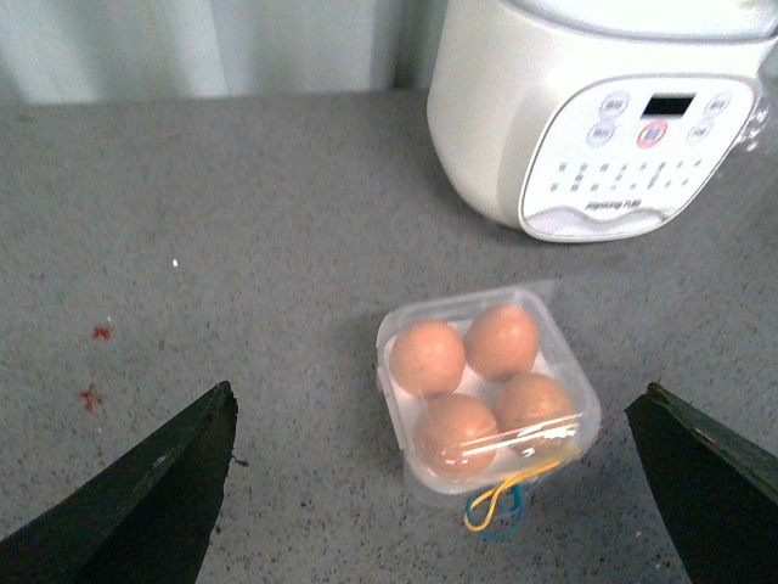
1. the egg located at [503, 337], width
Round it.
The egg located at [503, 337] is approximately 0.04 meters in width.
